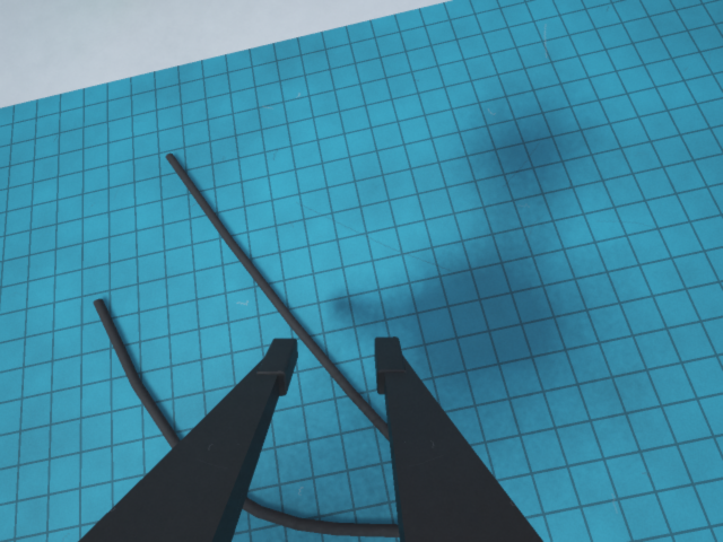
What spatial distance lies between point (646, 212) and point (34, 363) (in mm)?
340

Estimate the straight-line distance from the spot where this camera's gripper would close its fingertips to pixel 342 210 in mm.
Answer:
94

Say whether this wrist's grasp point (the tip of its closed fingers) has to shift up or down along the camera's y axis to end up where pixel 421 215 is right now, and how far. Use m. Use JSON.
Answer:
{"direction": "up", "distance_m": 0.062}

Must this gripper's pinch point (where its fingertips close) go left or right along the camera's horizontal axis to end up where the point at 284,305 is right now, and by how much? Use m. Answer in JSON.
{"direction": "left", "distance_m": 0.031}

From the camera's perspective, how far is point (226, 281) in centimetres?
21.8

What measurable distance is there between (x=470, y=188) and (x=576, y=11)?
14.1 centimetres

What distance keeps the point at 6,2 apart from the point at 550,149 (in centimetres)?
197.4

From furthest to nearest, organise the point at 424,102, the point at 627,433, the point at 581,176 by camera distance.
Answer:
the point at 424,102, the point at 581,176, the point at 627,433

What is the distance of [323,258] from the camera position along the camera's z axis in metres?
0.217

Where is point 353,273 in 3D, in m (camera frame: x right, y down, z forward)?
(-0.005, 0.002, 0.213)

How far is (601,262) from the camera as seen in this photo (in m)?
0.202

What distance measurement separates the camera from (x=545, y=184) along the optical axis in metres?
0.217

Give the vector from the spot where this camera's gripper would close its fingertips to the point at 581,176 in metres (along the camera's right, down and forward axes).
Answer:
(0.132, -0.083, 0.061)

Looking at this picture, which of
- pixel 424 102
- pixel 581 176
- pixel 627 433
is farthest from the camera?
pixel 424 102

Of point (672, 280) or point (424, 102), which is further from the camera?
point (424, 102)

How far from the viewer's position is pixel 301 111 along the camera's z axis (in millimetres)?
245

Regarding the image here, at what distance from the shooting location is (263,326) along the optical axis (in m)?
0.209

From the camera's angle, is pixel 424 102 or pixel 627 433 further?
pixel 424 102

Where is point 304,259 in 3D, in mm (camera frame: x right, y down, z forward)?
(-32, -7, 218)

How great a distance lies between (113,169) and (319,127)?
0.132 meters

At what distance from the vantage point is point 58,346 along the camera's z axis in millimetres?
216

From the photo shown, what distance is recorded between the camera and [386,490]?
0.182 m

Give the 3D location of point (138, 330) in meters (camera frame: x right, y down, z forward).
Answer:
(-0.122, 0.032, 0.215)

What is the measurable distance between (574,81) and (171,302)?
0.876 ft

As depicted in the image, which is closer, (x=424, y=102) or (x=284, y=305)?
(x=284, y=305)

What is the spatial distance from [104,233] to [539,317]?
250 mm

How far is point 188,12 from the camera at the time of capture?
4.200 ft
